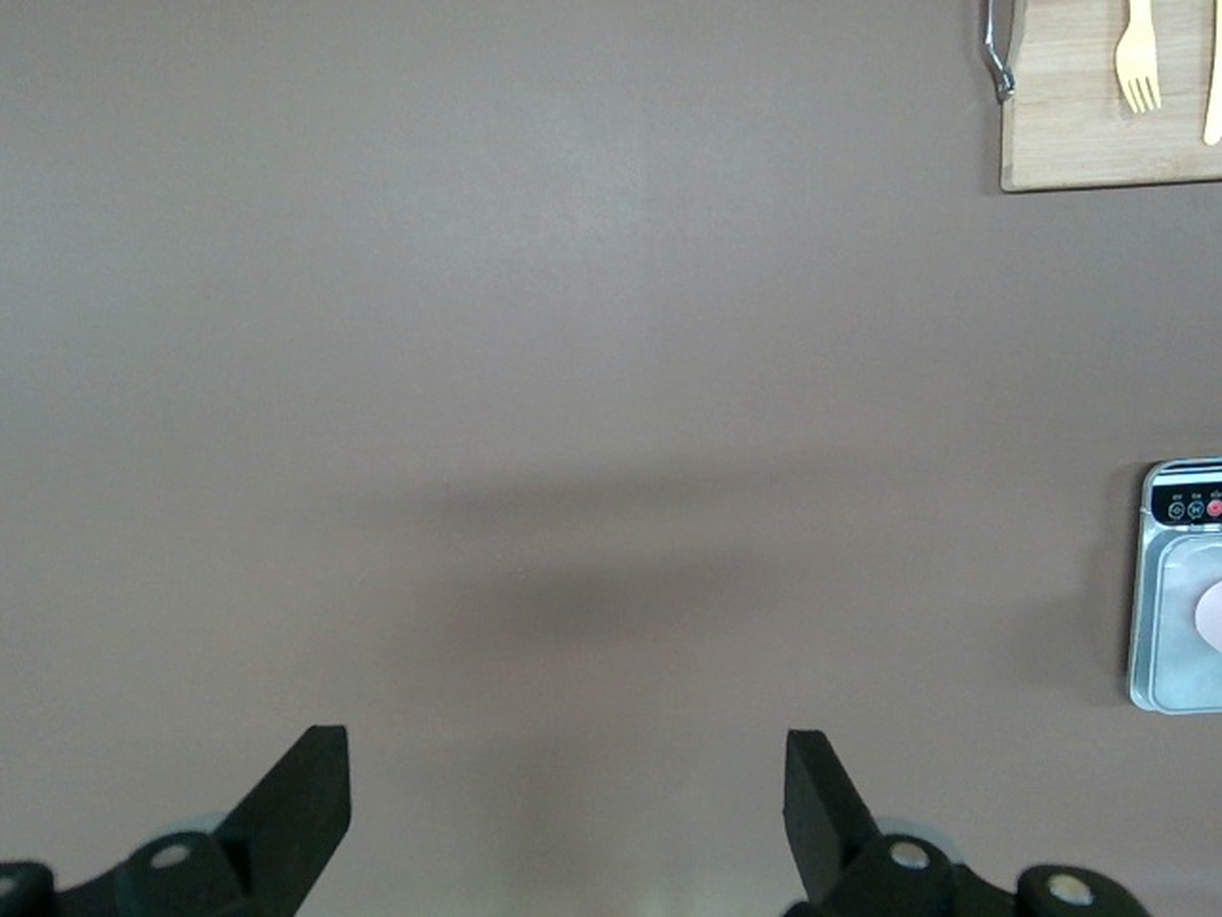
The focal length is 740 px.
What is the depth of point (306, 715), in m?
0.589
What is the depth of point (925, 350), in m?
0.539
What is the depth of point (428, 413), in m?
0.542
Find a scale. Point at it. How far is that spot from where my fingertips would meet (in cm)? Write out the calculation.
Where the fingertips would meet: pixel (570, 746), depth ≈ 16.4 cm
Scale: pixel (1184, 583), depth ≈ 54.9 cm
Forward = object depth - fingertip depth = 54.9 - 16.4 = 38.5 cm
Right of the fingertips ≈ 43.6 cm
Down from the fingertips ≈ 2.5 cm
Distance = √(forward² + right² + down²) = √(38.5² + 43.6² + 2.5²) = 58.2 cm
